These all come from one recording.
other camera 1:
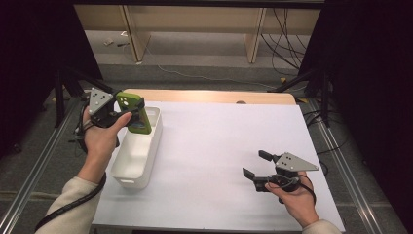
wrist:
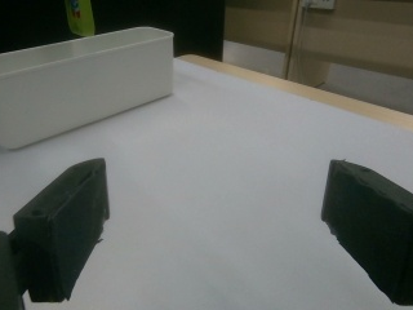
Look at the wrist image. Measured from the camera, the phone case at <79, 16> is 33 centimeters away.
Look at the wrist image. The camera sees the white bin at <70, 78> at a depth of 34 centimeters.
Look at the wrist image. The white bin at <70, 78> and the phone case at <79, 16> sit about 7 centimeters from each other.
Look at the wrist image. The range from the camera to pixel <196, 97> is 46 centimeters.
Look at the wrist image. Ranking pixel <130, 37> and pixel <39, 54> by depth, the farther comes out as pixel <130, 37>.
